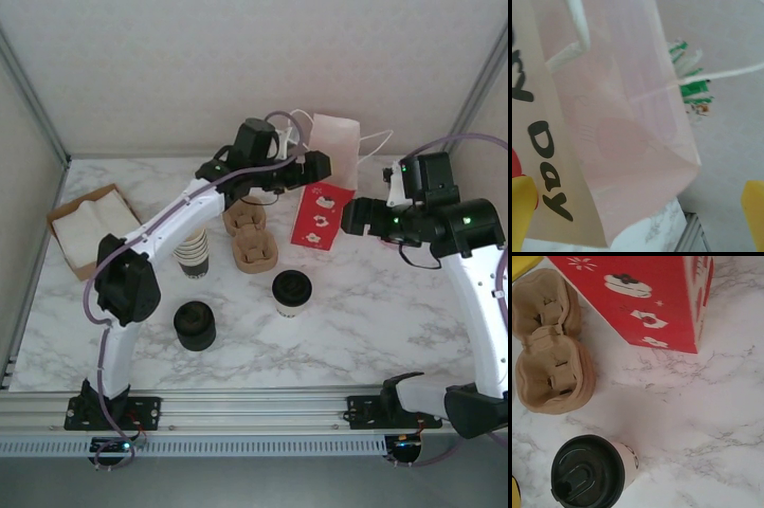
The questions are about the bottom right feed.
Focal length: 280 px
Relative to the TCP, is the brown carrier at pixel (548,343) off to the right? No
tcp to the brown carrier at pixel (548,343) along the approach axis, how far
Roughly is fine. 32 cm
